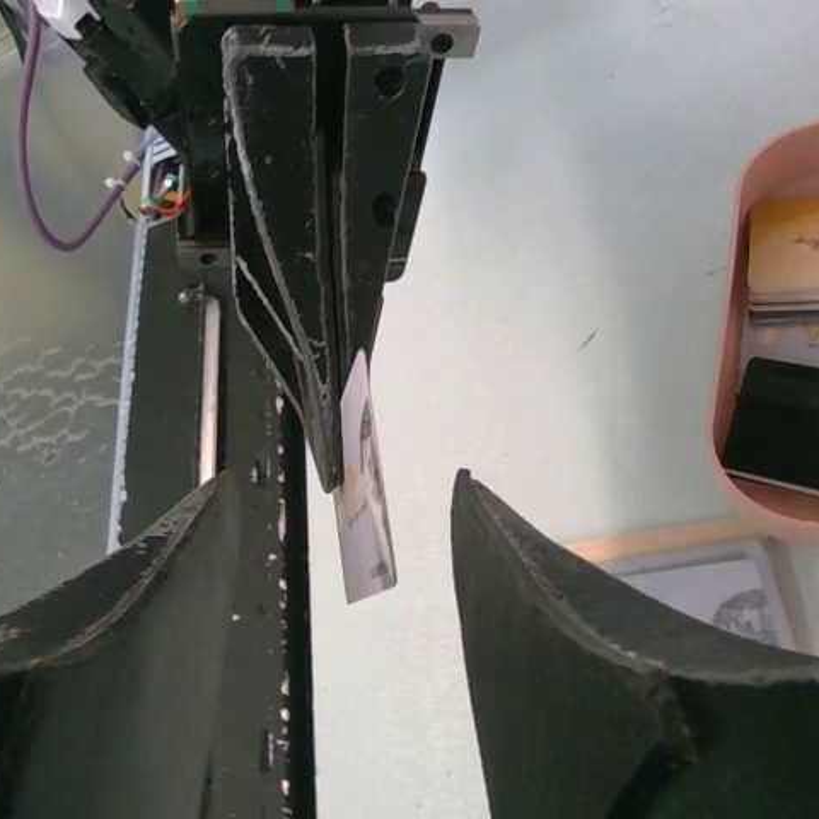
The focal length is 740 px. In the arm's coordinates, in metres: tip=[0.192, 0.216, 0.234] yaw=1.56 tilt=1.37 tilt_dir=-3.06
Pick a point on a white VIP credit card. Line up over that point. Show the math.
White VIP credit card: pixel (362, 516)
Spot straight below the gripper: (546, 645)
Gap right in the picture ~ -0.019 m
Gap up in the picture ~ 0.014 m
Picture right, in the arm's axes = (cos(yaw), sin(yaw)) = (cos(1.56), sin(1.56)) = (0.011, 1.000)
Picture up, in the arm's axes = (-sin(yaw), cos(yaw)) = (-1.000, 0.011)
Move = gap right * picture right + gap up * picture up = -0.019 * (0.011, 1.000) + 0.014 * (-1.000, 0.011) = (-0.014, -0.019) m
Goal = tip + move = (0.192, 0.216) + (-0.014, -0.019) = (0.178, 0.197) m
Length of the move = sqrt((-0.014)**2 + (-0.019)**2) = 0.024 m
Lined up already (within 0.02 m)? 0.024 >= 0.02, so no
